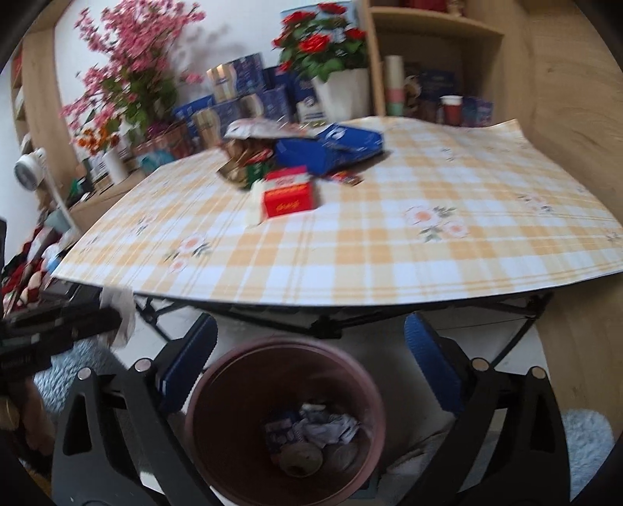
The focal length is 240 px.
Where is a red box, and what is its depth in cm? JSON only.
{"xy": [288, 190], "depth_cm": 27.2}
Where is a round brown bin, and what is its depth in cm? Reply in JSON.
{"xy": [263, 376], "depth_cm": 35.9}
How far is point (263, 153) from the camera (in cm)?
36.6
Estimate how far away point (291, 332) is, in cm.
36.0
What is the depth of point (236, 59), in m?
0.639
